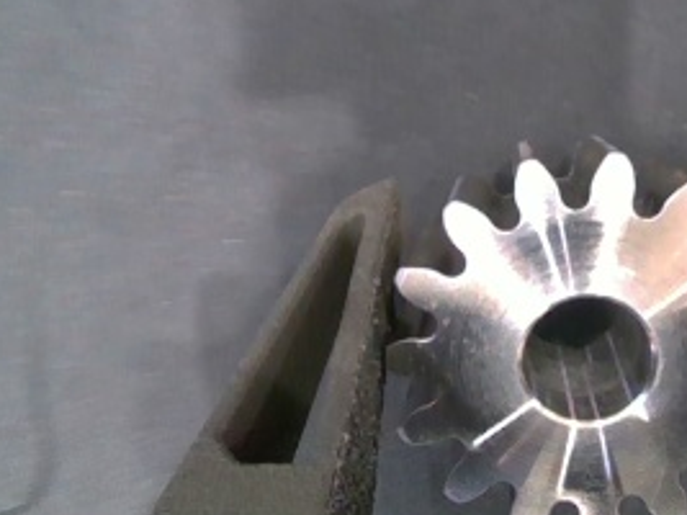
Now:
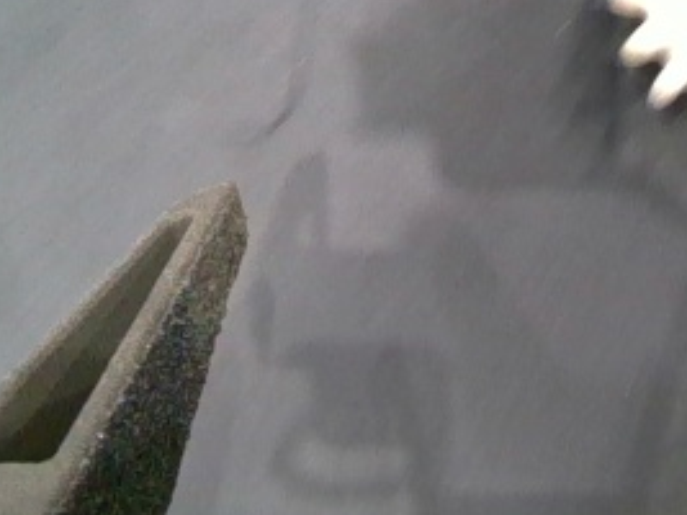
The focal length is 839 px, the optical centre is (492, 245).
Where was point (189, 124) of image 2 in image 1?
out of view
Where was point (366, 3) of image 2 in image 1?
[109, 348]
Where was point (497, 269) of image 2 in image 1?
out of view
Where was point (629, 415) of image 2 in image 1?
out of view
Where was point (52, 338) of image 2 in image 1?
on the gripper
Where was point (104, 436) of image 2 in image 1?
on the gripper
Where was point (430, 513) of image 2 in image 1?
out of view
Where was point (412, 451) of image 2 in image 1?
out of view
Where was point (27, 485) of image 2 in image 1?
on the gripper
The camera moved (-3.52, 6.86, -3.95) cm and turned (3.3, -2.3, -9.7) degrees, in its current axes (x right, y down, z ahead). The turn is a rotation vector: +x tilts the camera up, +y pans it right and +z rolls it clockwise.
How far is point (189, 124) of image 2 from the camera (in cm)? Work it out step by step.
Match in image 1: out of view, so can't triangulate
Estimated depth ~ 19.1 cm
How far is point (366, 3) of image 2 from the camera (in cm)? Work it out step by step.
Match in image 1: (109, 348)
Lens distortion: small
With the camera's turn undone = (109, 348) rotated by (-3.3, 2.3, 9.7) degrees = (131, 332)
Shift in y = 332 - 3 = 329 px
Pixels from centre = 332 - 245 = 87 px
Depth = (focal length * move down - pixels from centre * move ahead) / shift = (839 * 6.86 - 87 * (-3.95)) / 329 = (5755.54 - (-343.65)) / 329 = 6099.19 / 329 = 18.5 cm
